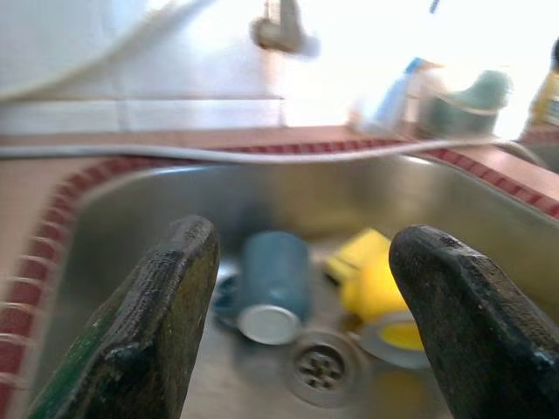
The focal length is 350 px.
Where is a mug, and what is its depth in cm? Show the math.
Pixel: (275, 278)
Opposite edges: (243, 334), (302, 240)
Span in pixels = sqrt((302 - 243)**2 + (334 - 240)**2) = 111 px
Actual span ~ 11.1 cm
Depth = focal length * actual span / span in pixels = 350 * 11.1 / 111 = 35.0 cm
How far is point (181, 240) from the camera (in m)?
0.081
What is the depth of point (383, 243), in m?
0.444
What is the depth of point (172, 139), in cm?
37.3
